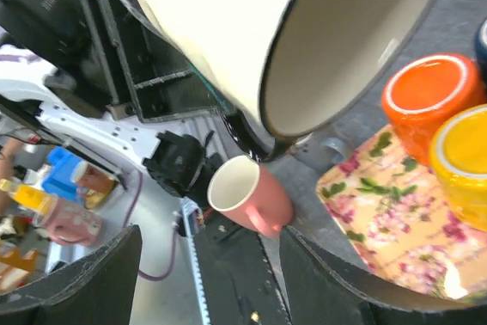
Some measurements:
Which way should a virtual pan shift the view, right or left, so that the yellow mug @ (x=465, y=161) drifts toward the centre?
right
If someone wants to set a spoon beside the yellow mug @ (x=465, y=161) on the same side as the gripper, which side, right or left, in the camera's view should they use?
left
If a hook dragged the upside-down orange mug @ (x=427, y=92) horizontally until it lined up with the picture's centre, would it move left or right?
left
